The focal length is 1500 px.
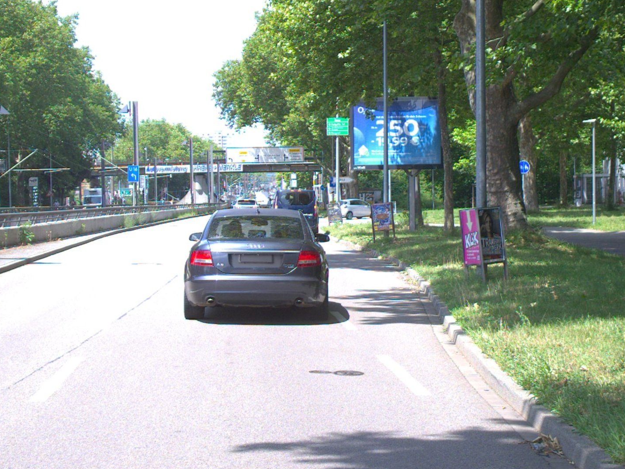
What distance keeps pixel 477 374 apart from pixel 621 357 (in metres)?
1.45

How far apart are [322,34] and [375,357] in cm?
3709

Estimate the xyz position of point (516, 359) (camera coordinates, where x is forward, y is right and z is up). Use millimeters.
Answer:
(13349, 1806, -1104)

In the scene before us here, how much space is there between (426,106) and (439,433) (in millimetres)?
49152

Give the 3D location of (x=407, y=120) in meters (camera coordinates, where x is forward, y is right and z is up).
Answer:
(59.08, 3.72, 4.46)

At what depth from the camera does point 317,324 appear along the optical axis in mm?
19206

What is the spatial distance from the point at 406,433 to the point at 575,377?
2.12 metres

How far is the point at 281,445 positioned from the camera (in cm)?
970

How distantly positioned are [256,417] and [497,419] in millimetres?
1759

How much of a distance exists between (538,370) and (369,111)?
158 ft

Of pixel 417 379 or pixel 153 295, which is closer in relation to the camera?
pixel 417 379

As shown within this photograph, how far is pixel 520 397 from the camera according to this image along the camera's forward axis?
453 inches

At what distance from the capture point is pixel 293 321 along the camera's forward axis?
19704 millimetres

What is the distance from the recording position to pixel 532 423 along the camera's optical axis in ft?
35.3

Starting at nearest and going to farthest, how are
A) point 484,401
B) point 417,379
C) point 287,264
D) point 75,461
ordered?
point 75,461 → point 484,401 → point 417,379 → point 287,264

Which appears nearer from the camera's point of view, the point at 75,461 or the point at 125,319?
the point at 75,461

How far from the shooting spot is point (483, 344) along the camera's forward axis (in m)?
15.5

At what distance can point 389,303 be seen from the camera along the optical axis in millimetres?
23544

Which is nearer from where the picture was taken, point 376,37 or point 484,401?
point 484,401

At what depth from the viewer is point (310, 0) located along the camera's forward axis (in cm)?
5280

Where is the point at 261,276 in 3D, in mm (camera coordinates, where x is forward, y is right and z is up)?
(17811, -607, -493)

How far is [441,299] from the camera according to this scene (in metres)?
24.6

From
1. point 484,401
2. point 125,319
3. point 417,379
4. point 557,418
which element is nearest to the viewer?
point 557,418
